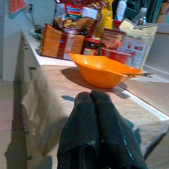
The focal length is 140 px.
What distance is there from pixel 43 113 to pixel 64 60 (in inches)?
13.56

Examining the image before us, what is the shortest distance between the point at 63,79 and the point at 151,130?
22.5cm

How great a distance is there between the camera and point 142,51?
63.1 centimetres

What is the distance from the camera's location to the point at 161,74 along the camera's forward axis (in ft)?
2.21

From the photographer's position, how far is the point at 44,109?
0.980 ft

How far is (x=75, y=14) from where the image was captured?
55.0cm

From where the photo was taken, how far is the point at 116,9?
77.2 centimetres

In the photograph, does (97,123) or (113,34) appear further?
(113,34)

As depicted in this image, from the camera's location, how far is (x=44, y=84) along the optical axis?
1.143 feet

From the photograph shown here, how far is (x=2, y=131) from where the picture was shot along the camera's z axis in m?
1.04

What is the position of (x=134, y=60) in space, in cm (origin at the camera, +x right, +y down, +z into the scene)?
(22.7, -10.8, 65.8)

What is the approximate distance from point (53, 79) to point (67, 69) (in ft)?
0.39

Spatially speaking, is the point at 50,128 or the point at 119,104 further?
the point at 119,104

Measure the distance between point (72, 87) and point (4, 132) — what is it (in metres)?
0.97

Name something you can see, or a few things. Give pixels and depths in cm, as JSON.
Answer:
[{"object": "utensil", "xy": [135, 75], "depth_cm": 32.3}, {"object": "printed bag", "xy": [135, 40], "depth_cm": 63.0}, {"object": "jar", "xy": [92, 47], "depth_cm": 57.7}, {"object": "cloth-covered desk", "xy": [54, 92], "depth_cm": 29.2}, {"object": "red bucket", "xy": [116, 53], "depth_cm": 55.5}, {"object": "white counter", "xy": [42, 59], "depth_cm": 53.2}]

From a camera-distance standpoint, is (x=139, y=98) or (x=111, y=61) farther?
(x=111, y=61)

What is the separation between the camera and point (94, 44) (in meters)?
0.58

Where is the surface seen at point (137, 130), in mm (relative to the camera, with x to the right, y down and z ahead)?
(92, 80, 248)
